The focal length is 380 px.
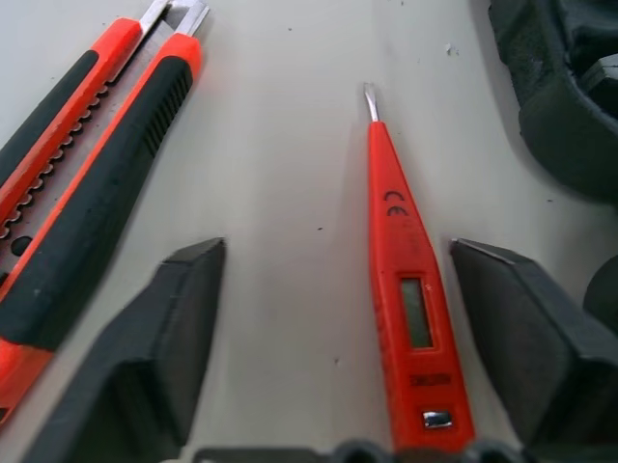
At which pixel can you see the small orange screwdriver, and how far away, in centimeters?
[404,300], 8.9 centimeters

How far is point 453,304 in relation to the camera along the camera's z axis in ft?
0.32

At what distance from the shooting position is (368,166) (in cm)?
10.9

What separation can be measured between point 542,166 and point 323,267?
2.87 inches

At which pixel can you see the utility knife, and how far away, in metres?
(87, 184), 0.092 metres

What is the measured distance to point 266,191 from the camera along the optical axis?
11.0cm

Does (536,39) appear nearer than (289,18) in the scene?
Yes

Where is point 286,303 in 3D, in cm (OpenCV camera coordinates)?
(-0.5, 1.8, 9.8)

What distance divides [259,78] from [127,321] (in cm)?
9.0

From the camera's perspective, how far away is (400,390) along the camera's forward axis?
0.08 metres

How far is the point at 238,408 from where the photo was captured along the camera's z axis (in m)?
0.09

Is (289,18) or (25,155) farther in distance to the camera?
(289,18)

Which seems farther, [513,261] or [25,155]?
[25,155]

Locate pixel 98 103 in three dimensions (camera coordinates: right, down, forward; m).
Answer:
(-0.061, -0.039, 0.111)

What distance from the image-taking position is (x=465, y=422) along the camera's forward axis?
79mm

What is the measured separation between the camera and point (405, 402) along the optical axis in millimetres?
80

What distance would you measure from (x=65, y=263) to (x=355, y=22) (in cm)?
11.9

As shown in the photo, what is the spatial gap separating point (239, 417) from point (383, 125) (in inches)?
3.44

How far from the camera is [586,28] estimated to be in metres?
0.10
